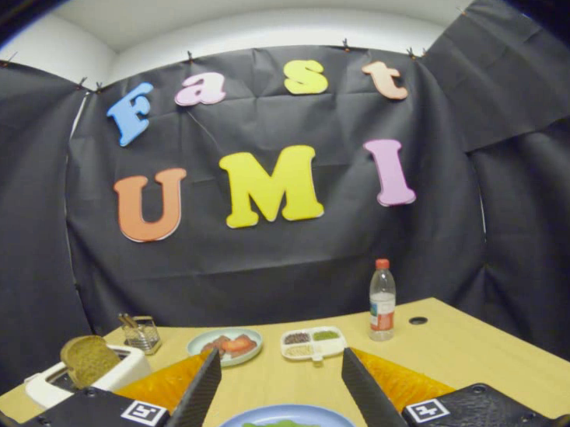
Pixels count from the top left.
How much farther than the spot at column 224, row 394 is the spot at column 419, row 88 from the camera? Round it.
0.58 m
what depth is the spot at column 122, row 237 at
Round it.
0.84 m
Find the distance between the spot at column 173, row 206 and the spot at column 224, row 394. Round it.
0.76 m
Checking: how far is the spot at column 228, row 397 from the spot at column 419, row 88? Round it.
1.46 m
